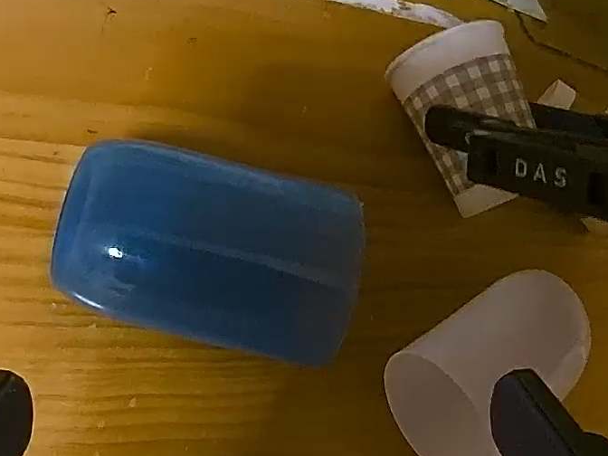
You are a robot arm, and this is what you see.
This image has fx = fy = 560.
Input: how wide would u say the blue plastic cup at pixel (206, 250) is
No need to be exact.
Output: That'd be about 0.06 m.
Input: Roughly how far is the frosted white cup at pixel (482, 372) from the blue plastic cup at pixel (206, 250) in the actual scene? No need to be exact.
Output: Estimated: 0.11 m.
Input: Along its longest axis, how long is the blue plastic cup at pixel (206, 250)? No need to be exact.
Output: around 0.10 m
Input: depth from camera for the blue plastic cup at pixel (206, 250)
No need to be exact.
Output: Estimated at 0.17 m.
